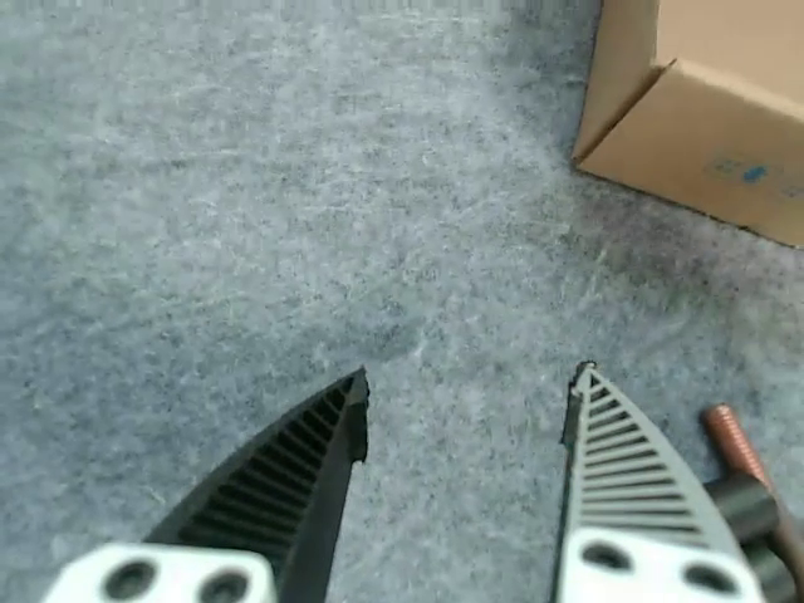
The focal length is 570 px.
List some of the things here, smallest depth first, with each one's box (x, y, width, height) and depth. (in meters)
- black cylinder: [744, 540, 54, 63]; 0.149 m
- brown cardboard box: [573, 0, 231, 245]; 0.156 m
- black cylinder: [706, 472, 73, 72]; 0.156 m
- copper rod: [702, 405, 102, 198]; 0.173 m

